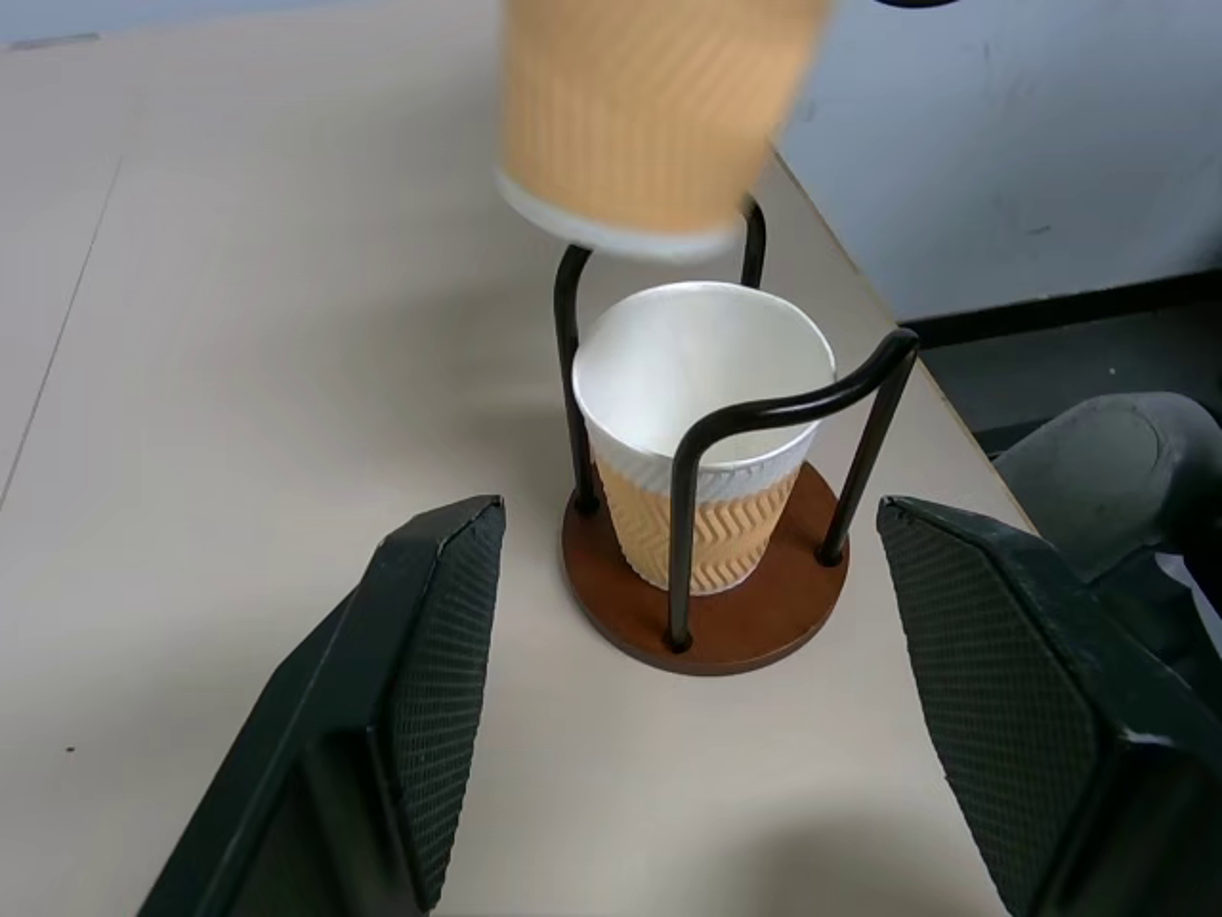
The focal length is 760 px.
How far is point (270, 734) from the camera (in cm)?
6.1
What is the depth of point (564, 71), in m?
0.143
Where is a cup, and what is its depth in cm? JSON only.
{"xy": [642, 106], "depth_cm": 14.3}
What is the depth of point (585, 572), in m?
0.266
